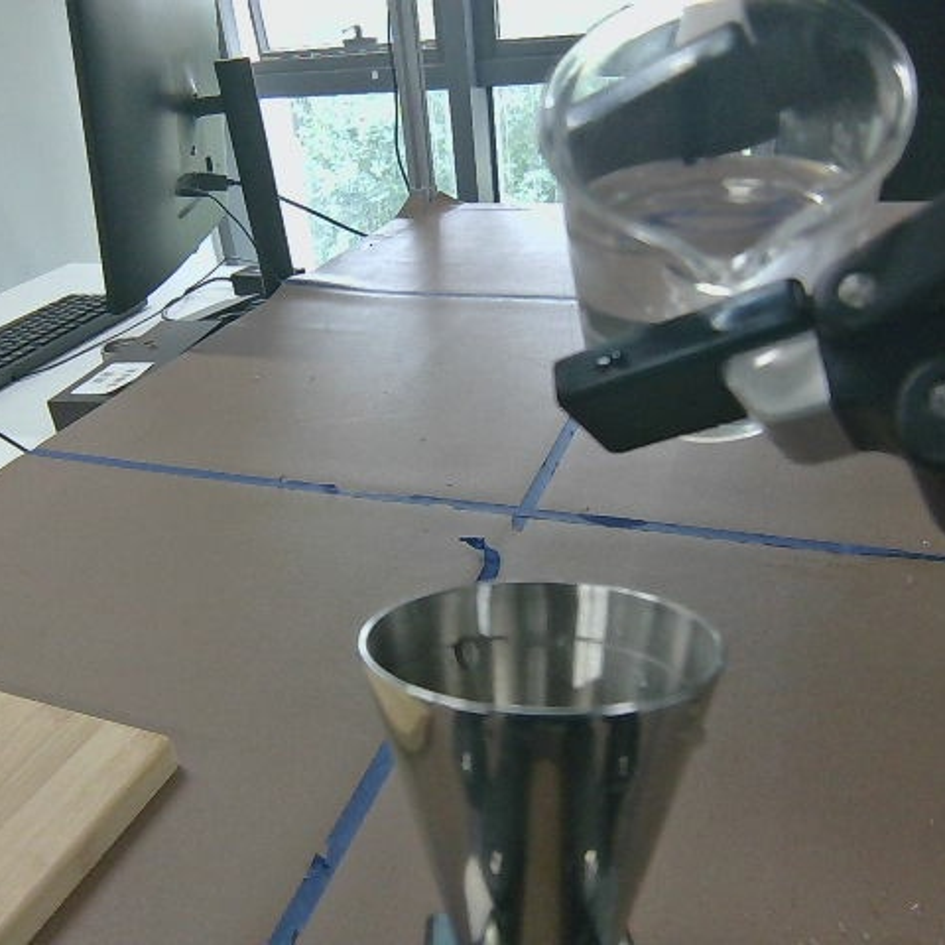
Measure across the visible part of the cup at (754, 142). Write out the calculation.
Actual size ≈ 5.3 cm
Opposite edges: (562, 186), (913, 107)
Size in pixels = √((913 − 562)² + (186 − 107)²) = 360 px
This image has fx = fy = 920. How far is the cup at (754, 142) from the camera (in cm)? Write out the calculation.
Distance from the camera = focal length × actual size / size in pixels = 920 × 5.3 / 360 = 13.5 cm
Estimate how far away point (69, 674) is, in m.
0.468
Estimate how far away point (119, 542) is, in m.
0.579
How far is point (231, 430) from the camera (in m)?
0.714
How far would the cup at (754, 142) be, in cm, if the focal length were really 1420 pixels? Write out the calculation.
Distance from the camera = focal length × actual size / size in pixels = 1420 × 5.3 / 360 = 20.9 cm
